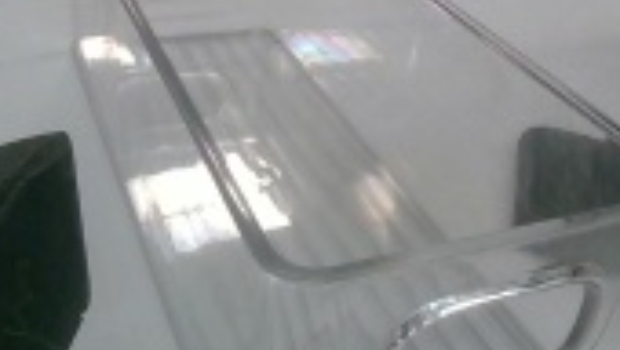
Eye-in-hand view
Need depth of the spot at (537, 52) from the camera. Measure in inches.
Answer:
Around 16.1 in
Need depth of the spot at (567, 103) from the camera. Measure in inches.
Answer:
Around 7.7 in
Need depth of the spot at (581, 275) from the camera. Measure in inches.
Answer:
Around 6.4 in
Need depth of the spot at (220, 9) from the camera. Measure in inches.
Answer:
Around 14.9 in
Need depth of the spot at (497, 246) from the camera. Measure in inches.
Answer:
Around 5.9 in
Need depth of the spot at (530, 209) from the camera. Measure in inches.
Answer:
Around 8.6 in
